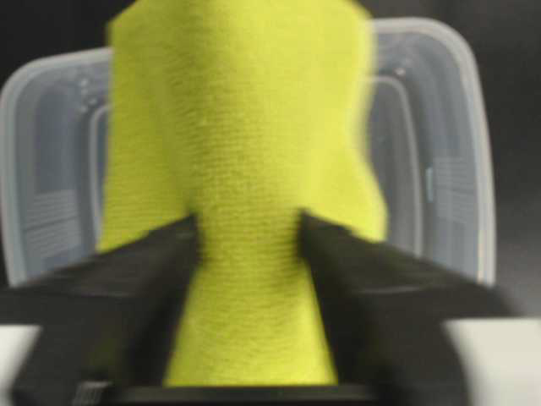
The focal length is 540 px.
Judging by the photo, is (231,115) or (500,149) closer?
(231,115)

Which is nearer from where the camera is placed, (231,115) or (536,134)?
(231,115)

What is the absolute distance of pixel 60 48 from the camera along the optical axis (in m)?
0.300

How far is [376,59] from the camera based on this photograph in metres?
0.301

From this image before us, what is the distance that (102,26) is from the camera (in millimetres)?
296

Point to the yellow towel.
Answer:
(245, 127)

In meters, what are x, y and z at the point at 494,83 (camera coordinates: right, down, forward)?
(0.132, -0.066, 0.304)

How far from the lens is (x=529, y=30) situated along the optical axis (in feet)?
0.986

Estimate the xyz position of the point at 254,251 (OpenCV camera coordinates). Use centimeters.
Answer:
(-0.2, 1.6, 16.3)

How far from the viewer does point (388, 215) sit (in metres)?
0.312

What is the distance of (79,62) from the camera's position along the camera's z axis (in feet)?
0.891

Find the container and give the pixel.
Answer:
[439, 169]

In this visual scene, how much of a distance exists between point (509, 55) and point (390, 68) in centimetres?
6.8

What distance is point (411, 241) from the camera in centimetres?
30.9

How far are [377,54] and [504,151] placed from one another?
0.299 ft

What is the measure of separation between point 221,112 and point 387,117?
17.0cm

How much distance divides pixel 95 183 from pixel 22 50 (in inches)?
3.33

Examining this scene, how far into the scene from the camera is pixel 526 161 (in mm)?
304
